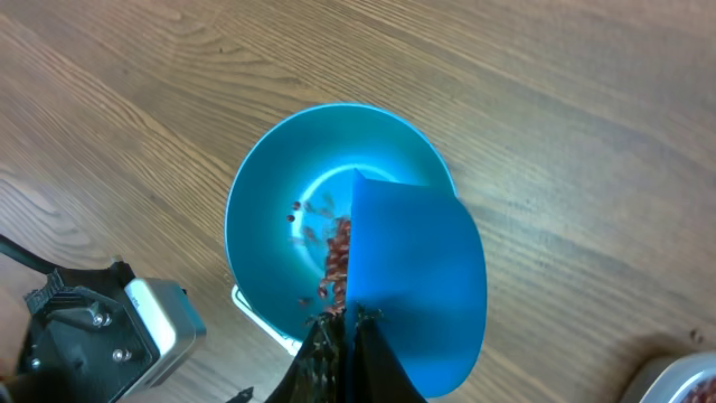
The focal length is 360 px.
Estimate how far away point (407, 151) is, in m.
0.271
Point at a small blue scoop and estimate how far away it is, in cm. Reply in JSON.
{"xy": [416, 262], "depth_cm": 10.2}
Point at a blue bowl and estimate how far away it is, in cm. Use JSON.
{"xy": [337, 139], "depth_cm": 29.5}
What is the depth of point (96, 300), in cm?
16.4
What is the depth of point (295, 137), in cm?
28.0
